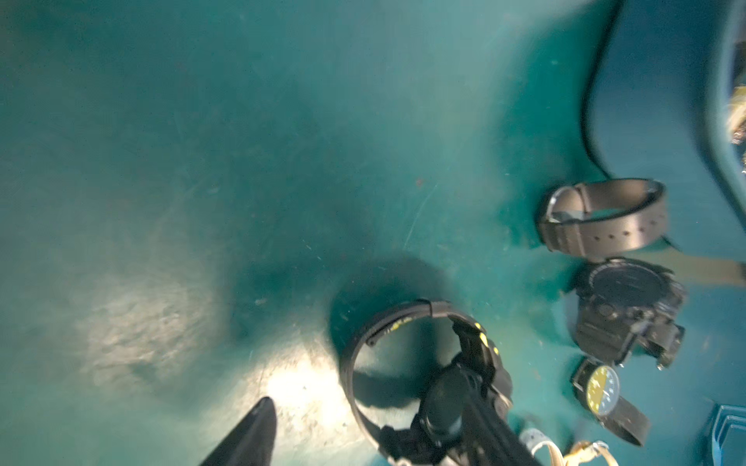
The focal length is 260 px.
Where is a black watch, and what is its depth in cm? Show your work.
Pixel: (630, 293)
Edge pixels: (628, 356), (632, 259)
Apparent span = sqrt((632 - 628)^2 + (356 - 259)^2) = 97 px
True span: about 6.3 cm
Distance from the camera = focal length * true span / apparent span = 260 * 6.3 / 97 = 16.9 cm
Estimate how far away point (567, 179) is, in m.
0.183
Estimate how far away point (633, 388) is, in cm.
25.8
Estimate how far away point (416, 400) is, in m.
0.156
